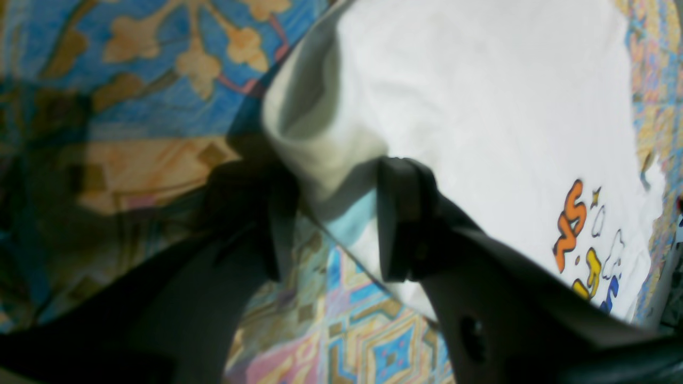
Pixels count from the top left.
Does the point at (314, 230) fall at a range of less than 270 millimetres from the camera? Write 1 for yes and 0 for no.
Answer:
1
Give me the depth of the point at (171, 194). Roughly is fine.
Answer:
Roughly 85 millimetres
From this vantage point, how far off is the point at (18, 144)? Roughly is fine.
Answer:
Roughly 67 millimetres
